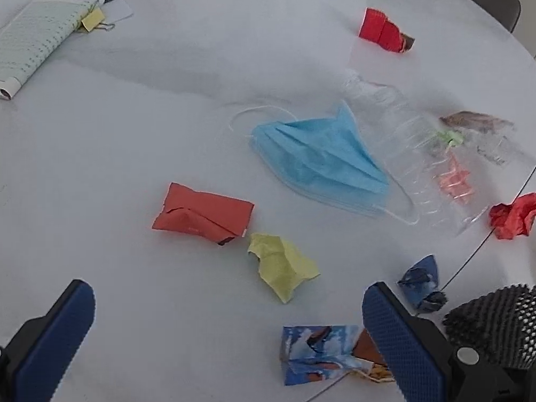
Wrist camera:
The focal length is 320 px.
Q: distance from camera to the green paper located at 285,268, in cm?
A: 27 centimetres.
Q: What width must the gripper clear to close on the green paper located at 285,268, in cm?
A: Roughly 4 centimetres.
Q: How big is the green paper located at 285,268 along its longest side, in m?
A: About 0.06 metres, I think.
